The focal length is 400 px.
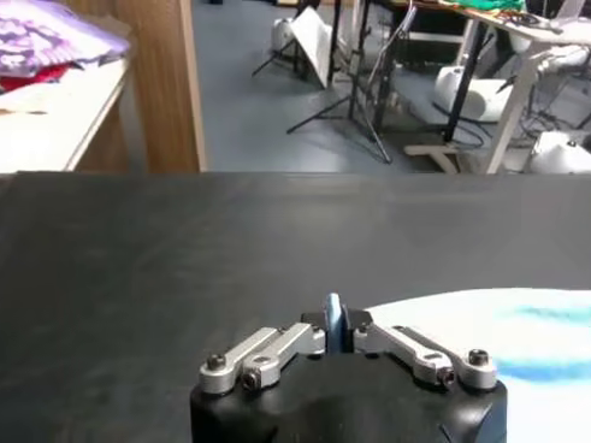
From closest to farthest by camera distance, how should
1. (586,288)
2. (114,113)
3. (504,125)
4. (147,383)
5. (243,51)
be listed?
(147,383) → (586,288) → (114,113) → (504,125) → (243,51)

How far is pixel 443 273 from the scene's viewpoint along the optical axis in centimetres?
35.6

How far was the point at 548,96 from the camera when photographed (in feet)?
10.333

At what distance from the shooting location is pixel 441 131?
8.096ft

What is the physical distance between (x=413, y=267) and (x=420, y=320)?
0.203 ft

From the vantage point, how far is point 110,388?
0.837ft

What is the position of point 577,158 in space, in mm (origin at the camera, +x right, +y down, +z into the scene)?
(1327, -298, 1771)

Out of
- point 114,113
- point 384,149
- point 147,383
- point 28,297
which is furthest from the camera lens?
point 384,149

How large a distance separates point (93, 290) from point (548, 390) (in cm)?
34.5

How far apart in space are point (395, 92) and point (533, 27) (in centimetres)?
164.8

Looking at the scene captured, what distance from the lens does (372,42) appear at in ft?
12.171

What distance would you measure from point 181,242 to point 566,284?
0.361 meters

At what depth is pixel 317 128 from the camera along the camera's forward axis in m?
2.442

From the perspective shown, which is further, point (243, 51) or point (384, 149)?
point (243, 51)

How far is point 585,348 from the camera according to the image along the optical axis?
295 mm

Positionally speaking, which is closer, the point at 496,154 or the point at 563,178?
the point at 563,178

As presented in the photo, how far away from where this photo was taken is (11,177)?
424 mm

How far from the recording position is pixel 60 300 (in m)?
0.306

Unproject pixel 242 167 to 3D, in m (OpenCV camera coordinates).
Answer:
(-0.266, -0.273, 2.039)

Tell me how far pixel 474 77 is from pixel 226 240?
2949 millimetres

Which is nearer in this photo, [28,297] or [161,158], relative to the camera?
[28,297]

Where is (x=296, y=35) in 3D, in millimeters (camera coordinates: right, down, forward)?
(12, -1298, 2764)

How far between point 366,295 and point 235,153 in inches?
75.04
